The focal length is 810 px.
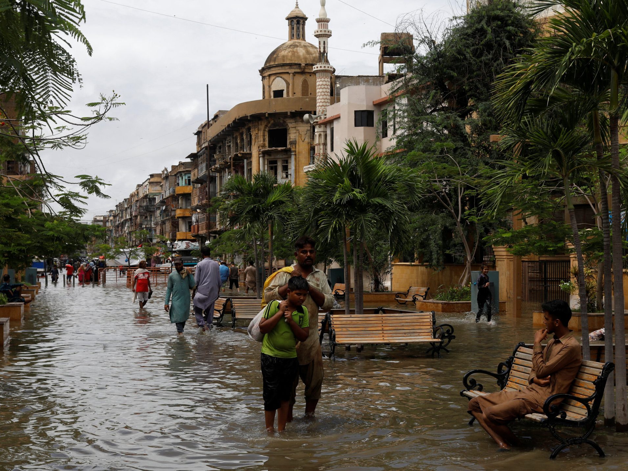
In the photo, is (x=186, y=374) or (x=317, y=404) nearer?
(x=317, y=404)

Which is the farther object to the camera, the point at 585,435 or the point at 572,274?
the point at 572,274

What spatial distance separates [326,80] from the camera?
59.2m

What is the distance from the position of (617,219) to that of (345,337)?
7.31 metres

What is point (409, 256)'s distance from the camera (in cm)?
3784

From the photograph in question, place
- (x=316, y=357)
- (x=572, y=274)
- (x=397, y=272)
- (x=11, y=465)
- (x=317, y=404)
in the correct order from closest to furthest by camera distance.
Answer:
1. (x=11, y=465)
2. (x=316, y=357)
3. (x=317, y=404)
4. (x=572, y=274)
5. (x=397, y=272)

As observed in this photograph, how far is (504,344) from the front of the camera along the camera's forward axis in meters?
17.1

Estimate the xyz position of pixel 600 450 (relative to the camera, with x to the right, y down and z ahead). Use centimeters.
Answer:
(245, 184, 697)

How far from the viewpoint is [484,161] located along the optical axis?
3163cm

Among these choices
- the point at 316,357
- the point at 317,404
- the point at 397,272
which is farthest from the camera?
the point at 397,272

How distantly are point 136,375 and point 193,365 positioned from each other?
4.65 ft

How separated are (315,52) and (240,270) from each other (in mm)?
23201

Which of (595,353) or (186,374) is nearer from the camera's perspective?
(595,353)

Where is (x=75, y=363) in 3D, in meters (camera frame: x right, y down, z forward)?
(-4.06, 2.18, 13.81)

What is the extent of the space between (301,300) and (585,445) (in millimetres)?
2925

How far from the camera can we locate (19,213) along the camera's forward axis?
1656 centimetres

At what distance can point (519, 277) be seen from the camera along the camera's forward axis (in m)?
25.7

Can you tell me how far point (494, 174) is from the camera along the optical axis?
9.72m

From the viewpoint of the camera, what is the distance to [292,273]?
832 centimetres

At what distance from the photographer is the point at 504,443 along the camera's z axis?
7325mm

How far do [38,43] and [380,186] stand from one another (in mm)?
12331

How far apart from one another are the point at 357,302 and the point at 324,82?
147 feet

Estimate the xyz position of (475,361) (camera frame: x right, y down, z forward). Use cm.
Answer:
(279, 219, 1411)
